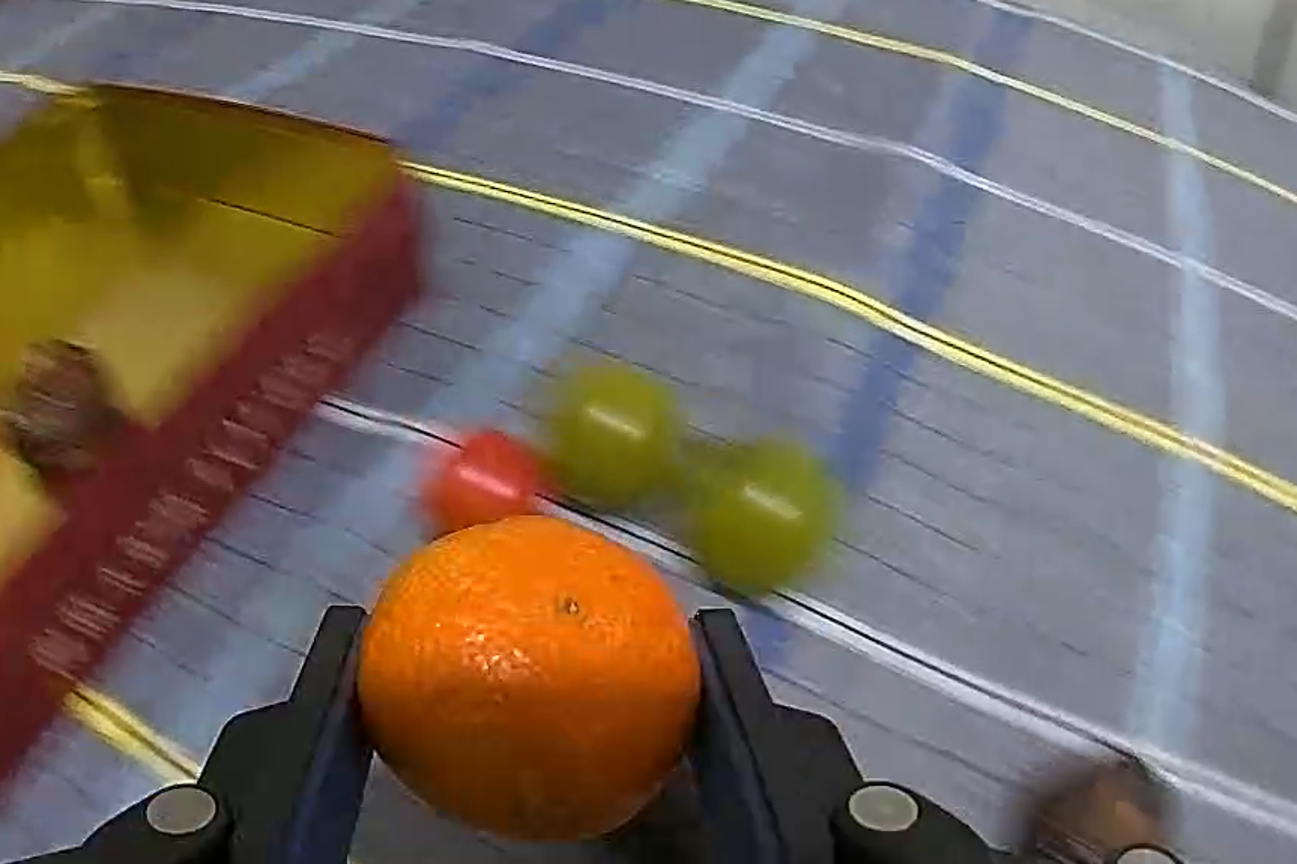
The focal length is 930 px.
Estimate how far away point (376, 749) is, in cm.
10.4
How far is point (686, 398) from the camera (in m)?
0.258
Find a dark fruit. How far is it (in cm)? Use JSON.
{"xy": [1090, 806], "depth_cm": 14.6}
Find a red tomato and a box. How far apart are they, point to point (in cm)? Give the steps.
Red tomato: at (481, 478), depth ~ 21.2 cm
Box: at (233, 400), depth ~ 22.5 cm
Difference in the image plane ~ 6.6 cm
Depth difference = 22.5 - 21.2 = 1.3 cm
Total distance = sqrt(difference in the image plane**2 + depth difference**2) = sqrt(6.6**2 + 1.3**2) = 6.7 cm
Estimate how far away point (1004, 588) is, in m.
0.207
